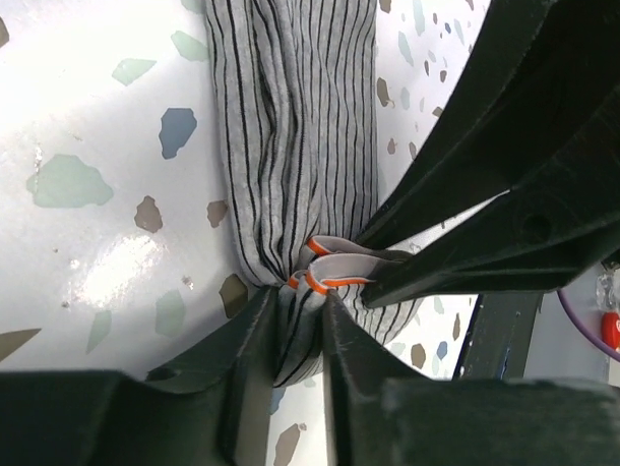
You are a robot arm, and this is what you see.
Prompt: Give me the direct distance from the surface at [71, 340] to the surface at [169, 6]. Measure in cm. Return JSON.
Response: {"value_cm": 10.7}

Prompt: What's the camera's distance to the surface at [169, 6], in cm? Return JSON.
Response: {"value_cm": 13.1}

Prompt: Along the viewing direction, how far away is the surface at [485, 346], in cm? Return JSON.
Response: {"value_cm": 30.5}

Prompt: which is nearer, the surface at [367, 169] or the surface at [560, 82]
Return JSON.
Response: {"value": "surface at [560, 82]"}

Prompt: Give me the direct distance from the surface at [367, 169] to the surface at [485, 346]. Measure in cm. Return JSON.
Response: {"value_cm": 19.5}

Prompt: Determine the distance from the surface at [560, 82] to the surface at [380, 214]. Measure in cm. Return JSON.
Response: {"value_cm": 7.8}

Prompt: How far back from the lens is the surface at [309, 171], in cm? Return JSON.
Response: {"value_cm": 16.0}

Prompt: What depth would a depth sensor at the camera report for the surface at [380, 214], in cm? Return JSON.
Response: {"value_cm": 16.6}

